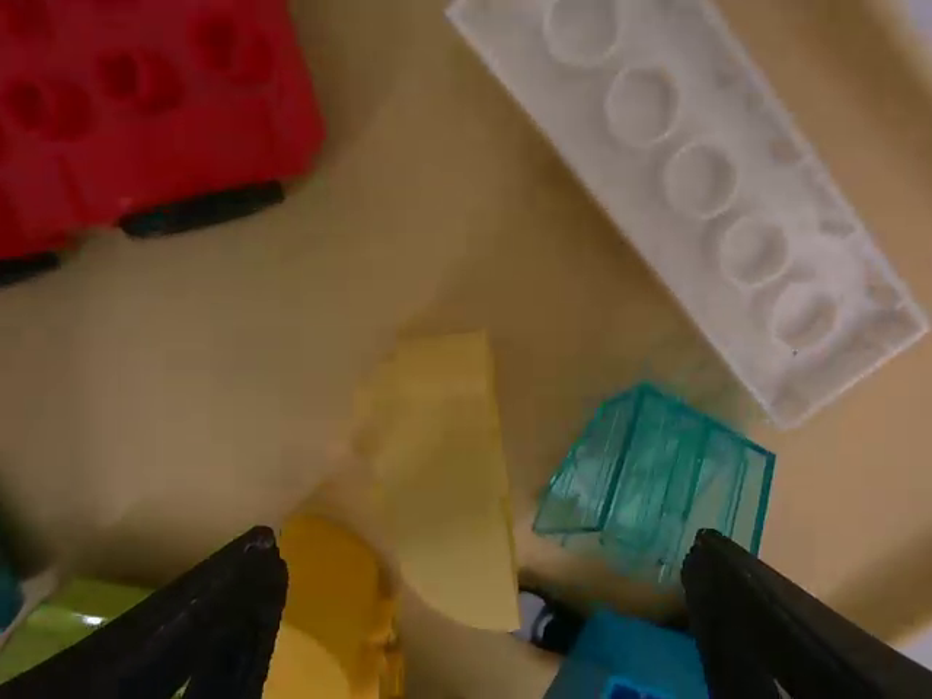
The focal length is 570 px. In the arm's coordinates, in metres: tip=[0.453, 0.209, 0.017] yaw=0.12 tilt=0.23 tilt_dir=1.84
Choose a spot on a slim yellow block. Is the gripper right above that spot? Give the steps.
Slim yellow block: pixel (444, 488)
Where the gripper would land: (481, 551)
Error right in the picture ≈ -0.006 m
Error up in the picture ≈ 0.012 m
Picture right, in the arm's axes = (cos(yaw), sin(yaw)) = (cos(0.12), sin(0.12)) = (0.993, 0.120)
Picture up, in the arm's axes = (-sin(yaw), cos(yaw)) = (-0.120, 0.993)
Move = error right · picture right + error up · picture up = -0.006 · (0.993, 0.120) + 0.012 · (-0.120, 0.993) = (-0.007, 0.011) m
Goal = tip + move = (0.453, 0.209) + (-0.007, 0.011) = (0.446, 0.220) m
Length of the move = √((-0.007)² + 0.011²) = 0.013 m
Lined up (within 0.02 m)? 0.013 < 0.02, so yes
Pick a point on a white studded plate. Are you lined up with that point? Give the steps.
White studded plate: pixel (699, 182)
Where the gripper would land: (481, 551)
Error right in the picture ≈ 0.038 m
Error up in the picture ≈ 0.061 m
Picture right, in the arm's axes = (cos(yaw), sin(yaw)) = (cos(0.12), sin(0.12)) = (0.993, 0.120)
Picture up, in the arm's axes = (-sin(yaw), cos(yaw)) = (-0.120, 0.993)
Move = error right · picture right + error up · picture up = 0.038 · (0.993, 0.120) + 0.061 · (-0.120, 0.993) = (0.030, 0.065) m
Goal = tip + move = (0.453, 0.209) + (0.030, 0.065) = (0.483, 0.274) m
Length of the move = √(0.030² + 0.065²) = 0.072 m
Lined up (within 0.02 m)? 0.072 ≥ 0.02, so no
